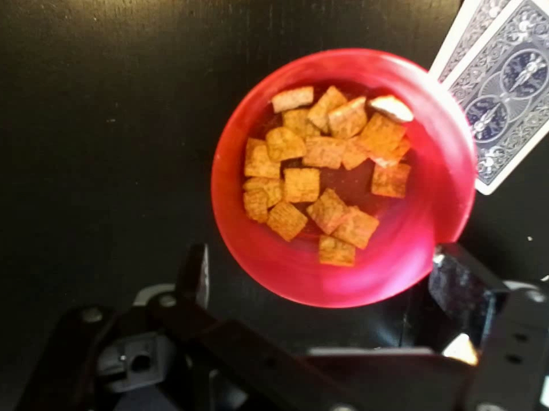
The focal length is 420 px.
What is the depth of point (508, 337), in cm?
9.1
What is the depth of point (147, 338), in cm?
11.1
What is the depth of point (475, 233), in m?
0.241
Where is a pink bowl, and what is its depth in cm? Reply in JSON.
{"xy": [422, 218], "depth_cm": 21.5}
